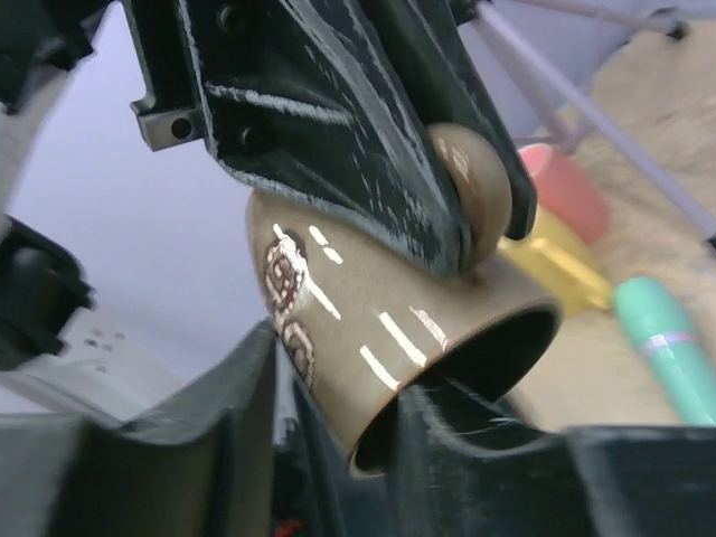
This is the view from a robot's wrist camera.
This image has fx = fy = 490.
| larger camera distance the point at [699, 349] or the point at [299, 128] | The point at [699, 349] |
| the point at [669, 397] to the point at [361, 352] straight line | 33 cm |
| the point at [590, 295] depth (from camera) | 44 cm |
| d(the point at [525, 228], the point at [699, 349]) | 33 cm |
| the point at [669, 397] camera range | 34 cm |
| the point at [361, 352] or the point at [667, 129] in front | The point at [361, 352] |
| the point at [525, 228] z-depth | 10 cm |
